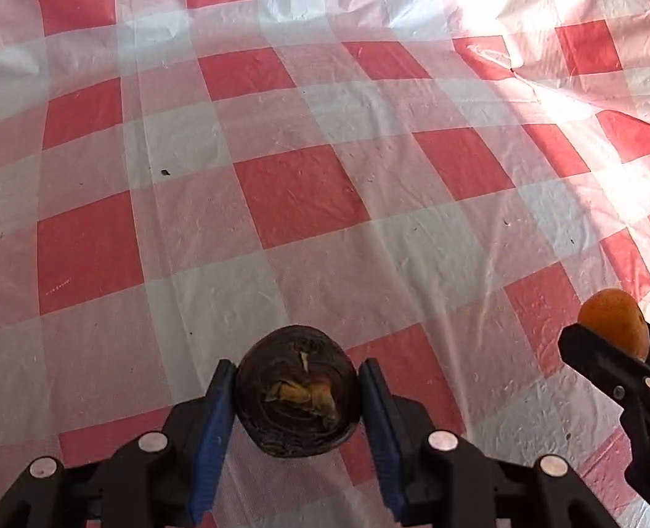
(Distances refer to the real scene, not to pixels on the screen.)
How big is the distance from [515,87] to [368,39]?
0.459 ft

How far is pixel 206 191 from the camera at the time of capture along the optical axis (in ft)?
0.600

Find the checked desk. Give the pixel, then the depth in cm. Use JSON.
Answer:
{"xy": [302, 217], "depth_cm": 18.5}

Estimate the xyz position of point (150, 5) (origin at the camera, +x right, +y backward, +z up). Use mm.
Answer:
(-121, -206, 189)

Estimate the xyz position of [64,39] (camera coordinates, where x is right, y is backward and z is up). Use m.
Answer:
(-0.180, -0.187, 0.163)

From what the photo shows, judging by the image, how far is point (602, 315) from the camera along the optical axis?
125mm

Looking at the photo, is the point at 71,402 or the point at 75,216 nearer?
the point at 71,402

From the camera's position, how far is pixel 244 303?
16.1 cm

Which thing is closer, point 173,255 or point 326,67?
point 173,255

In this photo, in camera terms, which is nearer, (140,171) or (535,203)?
(140,171)

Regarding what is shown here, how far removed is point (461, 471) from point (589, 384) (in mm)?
165

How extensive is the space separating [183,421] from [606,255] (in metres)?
0.279

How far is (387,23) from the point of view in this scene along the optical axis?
0.284 meters

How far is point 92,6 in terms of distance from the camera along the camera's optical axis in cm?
18.1

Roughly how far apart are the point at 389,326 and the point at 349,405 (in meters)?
0.067

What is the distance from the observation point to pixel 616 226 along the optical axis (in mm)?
238

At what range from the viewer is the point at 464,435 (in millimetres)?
150

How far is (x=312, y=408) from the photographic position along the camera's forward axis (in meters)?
0.100
